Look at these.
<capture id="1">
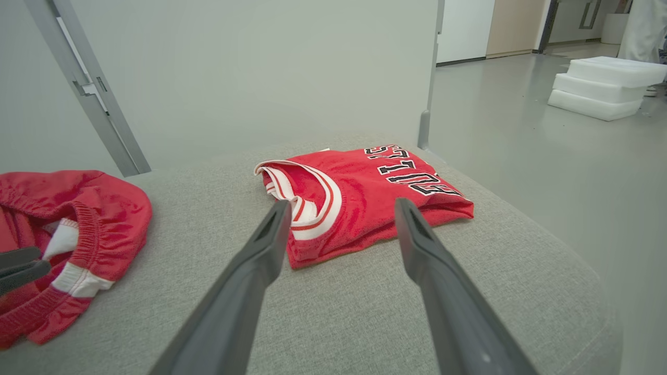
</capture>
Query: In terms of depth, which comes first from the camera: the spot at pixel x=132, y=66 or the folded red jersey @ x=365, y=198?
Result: folded red jersey @ x=365, y=198
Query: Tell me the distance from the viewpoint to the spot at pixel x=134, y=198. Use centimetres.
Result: 30.3
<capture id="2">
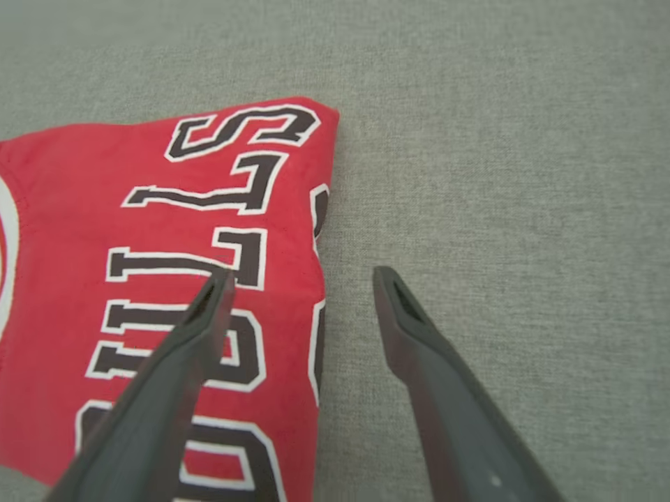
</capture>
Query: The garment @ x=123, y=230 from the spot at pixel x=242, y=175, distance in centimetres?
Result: 5.2
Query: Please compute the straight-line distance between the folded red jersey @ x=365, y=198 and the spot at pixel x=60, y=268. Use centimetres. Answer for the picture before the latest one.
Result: 28.5
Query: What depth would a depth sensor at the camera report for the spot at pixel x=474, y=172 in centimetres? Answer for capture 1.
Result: 117.6
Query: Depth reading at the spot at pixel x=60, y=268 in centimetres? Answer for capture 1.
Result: 21.5
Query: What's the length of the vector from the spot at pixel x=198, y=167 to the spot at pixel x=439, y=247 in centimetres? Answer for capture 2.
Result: 10.7
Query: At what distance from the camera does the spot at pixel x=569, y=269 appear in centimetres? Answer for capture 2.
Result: 14.6
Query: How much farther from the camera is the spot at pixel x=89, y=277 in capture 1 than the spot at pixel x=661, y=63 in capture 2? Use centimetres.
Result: 3.0
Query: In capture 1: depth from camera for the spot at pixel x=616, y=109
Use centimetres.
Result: 134.0
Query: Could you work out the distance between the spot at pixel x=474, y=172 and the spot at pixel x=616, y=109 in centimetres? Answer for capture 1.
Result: 100.3
